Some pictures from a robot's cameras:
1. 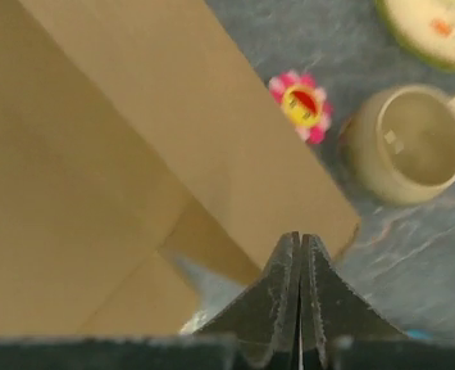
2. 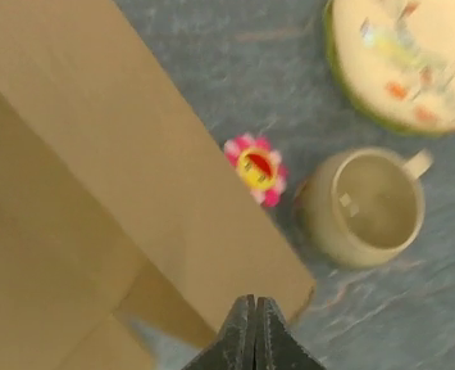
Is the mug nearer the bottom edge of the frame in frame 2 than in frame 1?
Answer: Yes.
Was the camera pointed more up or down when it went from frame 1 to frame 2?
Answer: Up.
